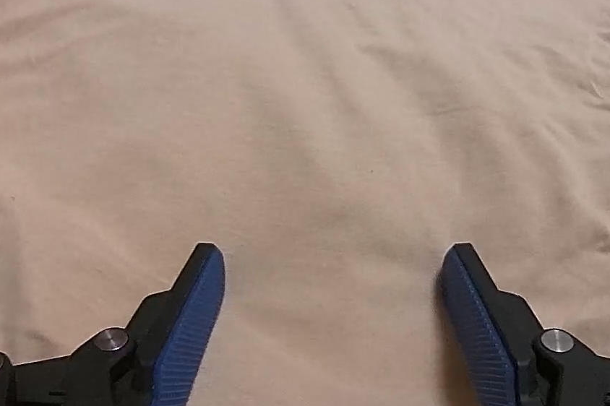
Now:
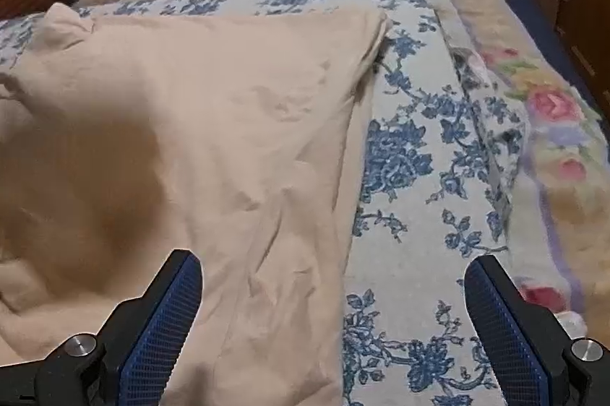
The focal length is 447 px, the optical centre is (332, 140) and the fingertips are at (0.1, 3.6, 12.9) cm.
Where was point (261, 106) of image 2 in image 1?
[555, 77]
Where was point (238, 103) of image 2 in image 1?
[521, 64]
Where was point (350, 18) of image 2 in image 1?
out of view
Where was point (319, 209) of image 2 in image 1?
out of view
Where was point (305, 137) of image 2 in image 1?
out of view
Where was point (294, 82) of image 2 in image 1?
[585, 53]
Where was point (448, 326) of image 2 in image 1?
out of view
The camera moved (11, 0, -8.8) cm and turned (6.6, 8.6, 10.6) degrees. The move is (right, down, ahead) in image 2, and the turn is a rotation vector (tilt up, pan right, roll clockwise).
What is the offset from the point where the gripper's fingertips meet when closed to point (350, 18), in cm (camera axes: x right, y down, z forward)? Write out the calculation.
Match in image 1: out of view, so can't triangulate
Depth ≈ 35.9 cm
Right of the camera ≈ 1.5 cm
Down from the camera ≈ -10.1 cm
Offset = (right, down, depth) - fingertips = (1.5, -10.1, 35.9) - (0.1, 3.6, 12.9) = (1.4, -13.7, 23.0) cm
Is that point where the fingertips would close? no
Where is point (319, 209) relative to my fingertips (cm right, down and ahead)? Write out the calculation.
Match in image 1: out of view, so can't triangulate
Depth ≈ 20.1 cm
Right of the camera = (x - centre x) · depth / focal length = (319 - 332) · 20.1 / 447 = -0.6 cm
Down from the camera = (y - centre y) · depth / focal length = (209 - 140) · 20.1 / 447 = 3.1 cm
Offset = (right, down, depth) - fingertips = (-0.6, 3.1, 20.1) - (0.1, 3.6, 12.9) = (-0.7, -0.5, 7.2) cm
Is that point where the fingertips would close? no
